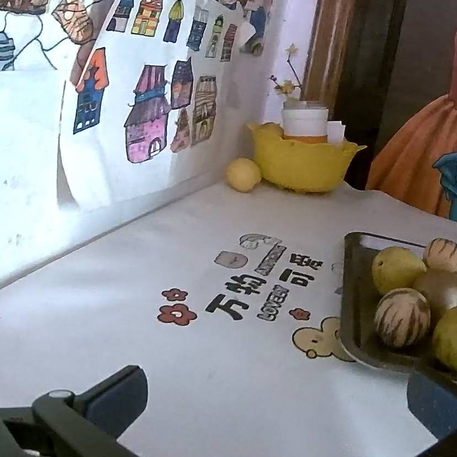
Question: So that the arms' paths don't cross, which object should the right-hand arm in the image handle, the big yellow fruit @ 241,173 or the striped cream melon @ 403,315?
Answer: the striped cream melon

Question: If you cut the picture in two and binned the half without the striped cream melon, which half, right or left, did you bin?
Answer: left

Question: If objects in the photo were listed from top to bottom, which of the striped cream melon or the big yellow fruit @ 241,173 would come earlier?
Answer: the big yellow fruit

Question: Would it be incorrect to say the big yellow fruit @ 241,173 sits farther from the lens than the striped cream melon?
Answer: no

